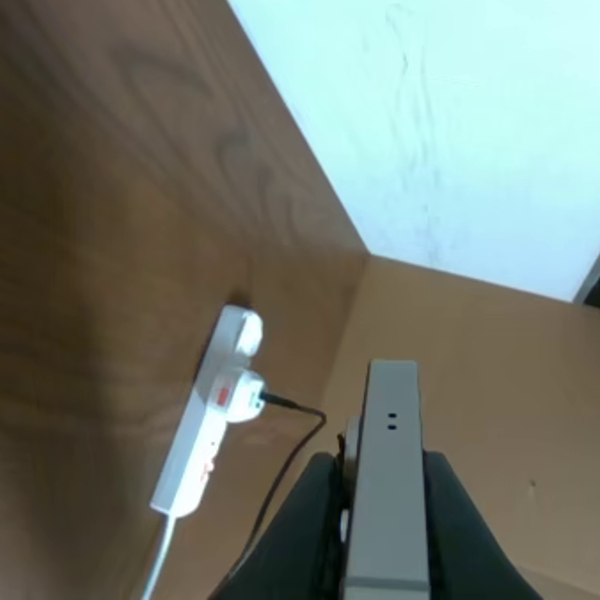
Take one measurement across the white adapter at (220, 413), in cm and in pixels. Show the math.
Actual size ≈ 21.0 cm
Opposite edges: (184, 515), (256, 314)
Apparent size = √((256 - 184)² + (515 - 314)²) = 214 px
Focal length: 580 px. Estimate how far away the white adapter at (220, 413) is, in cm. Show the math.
Distance = focal length · actual size / apparent size = 580 · 21.0 / 214 = 56.9 cm
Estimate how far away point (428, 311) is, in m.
0.984
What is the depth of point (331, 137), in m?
0.653
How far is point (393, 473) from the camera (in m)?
0.080
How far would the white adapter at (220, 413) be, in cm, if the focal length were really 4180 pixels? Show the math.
Distance = focal length · actual size / apparent size = 4180 · 21.0 / 214 = 410.2 cm
